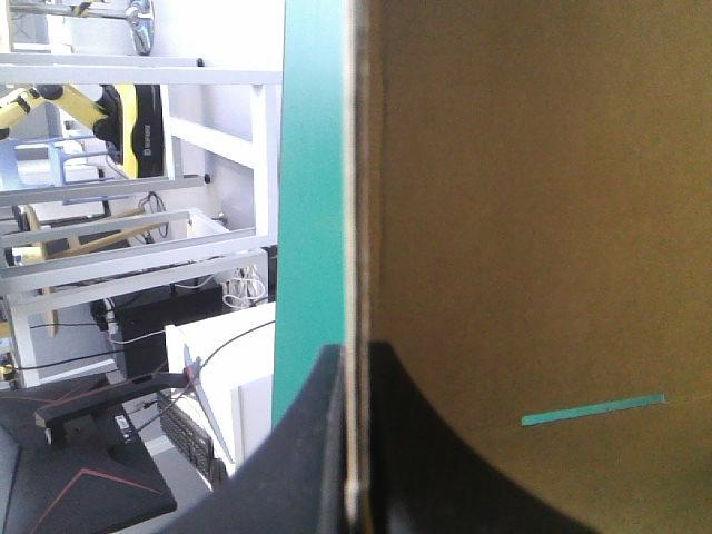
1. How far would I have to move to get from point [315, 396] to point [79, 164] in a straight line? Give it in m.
~4.06m
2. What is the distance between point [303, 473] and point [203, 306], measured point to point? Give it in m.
That's roughly 2.81m.
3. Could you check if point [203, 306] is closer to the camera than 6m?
Yes
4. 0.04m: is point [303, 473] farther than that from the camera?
Yes
